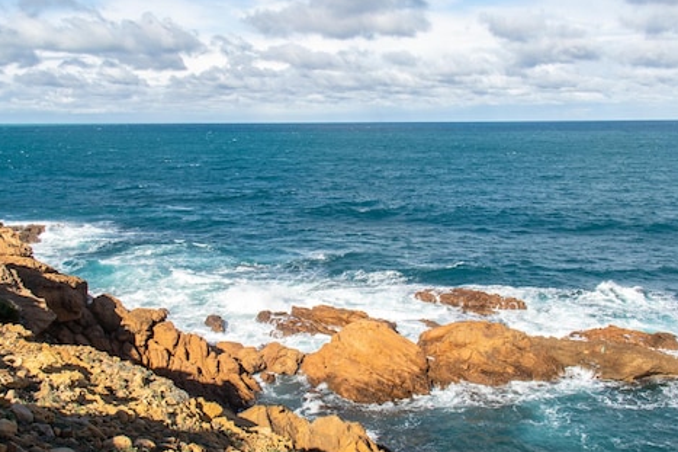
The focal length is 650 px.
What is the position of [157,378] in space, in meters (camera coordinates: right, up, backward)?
(-5.60, -4.71, -20.04)

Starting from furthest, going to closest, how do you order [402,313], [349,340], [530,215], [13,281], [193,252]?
1. [530,215]
2. [193,252]
3. [402,313]
4. [349,340]
5. [13,281]

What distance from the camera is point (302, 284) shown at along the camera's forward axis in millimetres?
50512

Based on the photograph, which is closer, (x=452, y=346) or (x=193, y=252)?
(x=452, y=346)

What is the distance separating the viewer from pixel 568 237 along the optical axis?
223ft

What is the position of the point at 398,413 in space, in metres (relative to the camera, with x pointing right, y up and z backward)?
(2.89, -9.10, -31.47)

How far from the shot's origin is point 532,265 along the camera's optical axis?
186ft

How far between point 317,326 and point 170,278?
16099 millimetres

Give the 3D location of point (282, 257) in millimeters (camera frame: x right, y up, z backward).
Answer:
(-5143, -2925, -59415)

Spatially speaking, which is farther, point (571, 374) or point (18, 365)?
point (571, 374)

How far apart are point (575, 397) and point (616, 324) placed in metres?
10.9

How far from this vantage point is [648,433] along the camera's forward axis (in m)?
29.6

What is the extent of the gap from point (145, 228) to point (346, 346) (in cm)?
4262

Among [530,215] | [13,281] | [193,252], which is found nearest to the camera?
[13,281]

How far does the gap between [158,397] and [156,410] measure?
107 centimetres

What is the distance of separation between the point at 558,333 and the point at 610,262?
20309mm

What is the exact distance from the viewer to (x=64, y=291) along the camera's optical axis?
31.0 m

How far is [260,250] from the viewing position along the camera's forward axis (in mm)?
62399

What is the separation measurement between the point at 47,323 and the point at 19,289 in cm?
206

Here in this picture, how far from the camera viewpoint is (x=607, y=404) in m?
32.4

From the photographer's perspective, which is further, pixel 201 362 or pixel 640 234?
pixel 640 234

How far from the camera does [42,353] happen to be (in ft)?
60.2

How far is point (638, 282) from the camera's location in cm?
5138
